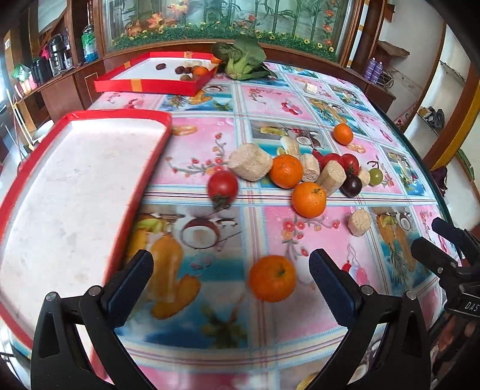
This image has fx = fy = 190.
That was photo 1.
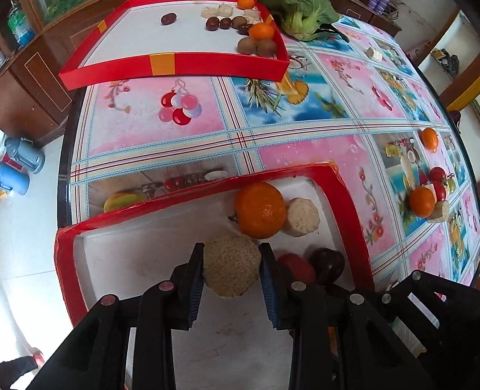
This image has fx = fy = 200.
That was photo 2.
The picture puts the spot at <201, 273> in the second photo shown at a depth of ten centimetres.
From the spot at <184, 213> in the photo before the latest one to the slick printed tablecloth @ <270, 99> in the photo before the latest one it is twenty-eight centimetres.
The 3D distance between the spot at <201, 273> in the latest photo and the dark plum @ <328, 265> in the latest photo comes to eight centimetres.
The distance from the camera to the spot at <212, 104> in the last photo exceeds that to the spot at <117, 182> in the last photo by four centimetres.
